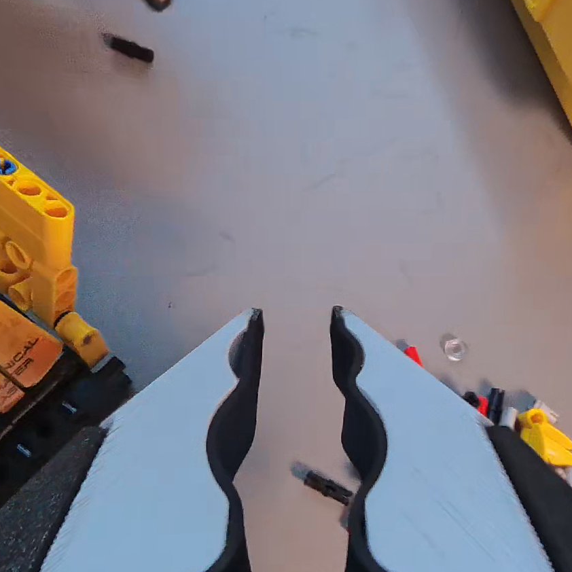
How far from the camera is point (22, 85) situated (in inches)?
8.86

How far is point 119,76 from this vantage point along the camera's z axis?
233mm

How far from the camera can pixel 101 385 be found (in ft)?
0.506

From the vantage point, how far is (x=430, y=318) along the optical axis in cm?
20.4

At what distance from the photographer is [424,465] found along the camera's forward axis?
0.083 m

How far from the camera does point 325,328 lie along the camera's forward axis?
19.7 centimetres

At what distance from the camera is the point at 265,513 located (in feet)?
0.543

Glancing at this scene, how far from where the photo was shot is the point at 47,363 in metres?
0.144

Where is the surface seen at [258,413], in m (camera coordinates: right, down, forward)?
(-0.009, 0.045, 0.180)

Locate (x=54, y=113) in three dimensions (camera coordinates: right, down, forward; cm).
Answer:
(-8.6, -6.1, 22.2)

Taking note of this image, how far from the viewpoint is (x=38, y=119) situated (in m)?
0.219
